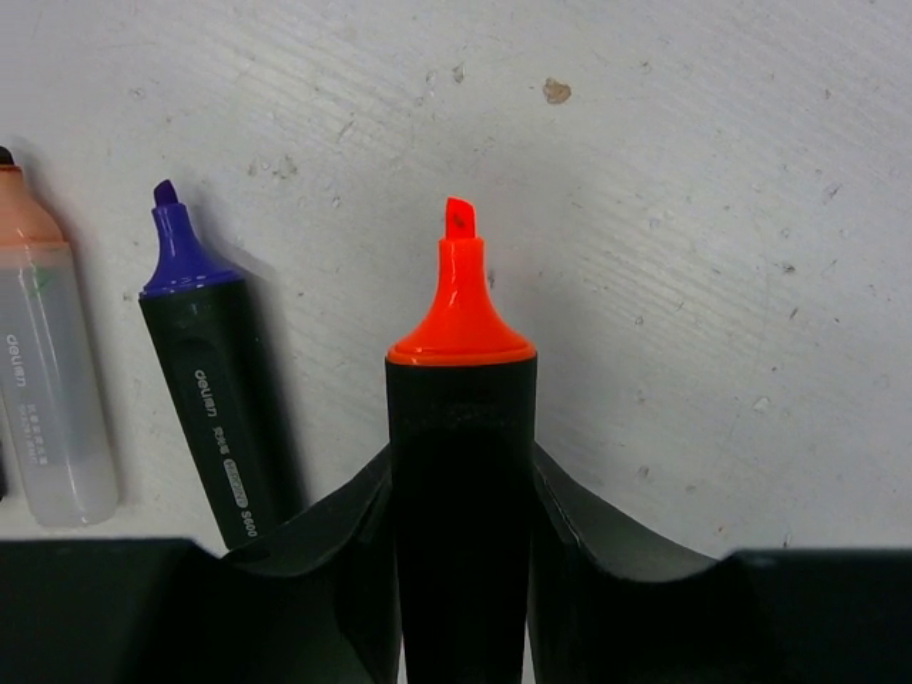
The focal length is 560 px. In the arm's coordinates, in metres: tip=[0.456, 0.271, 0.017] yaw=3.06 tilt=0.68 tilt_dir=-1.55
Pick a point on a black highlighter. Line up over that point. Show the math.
Black highlighter: pixel (460, 428)
Where the gripper would land: (462, 418)
Offset right in the image ≈ 0.004 m
Offset up in the image ≈ 0.013 m
Image right, in the arm's axes = (cos(yaw), sin(yaw)) = (cos(3.06), sin(3.06)) = (-0.997, 0.082)
Image up, in the arm's axes = (-sin(yaw), cos(yaw)) = (-0.082, -0.997)
Move = offset right · image right + offset up · image up = 0.004 · (-0.997, 0.082) + 0.013 · (-0.082, -0.997) = (-0.005, -0.013) m
New position = tip + move = (0.456, 0.271) + (-0.005, -0.013) = (0.451, 0.258) m
Distance to move = √((-0.005)² + (-0.013)²) = 0.014 m
Already lined up (within 0.02 m)? 0.014 < 0.02, so yes
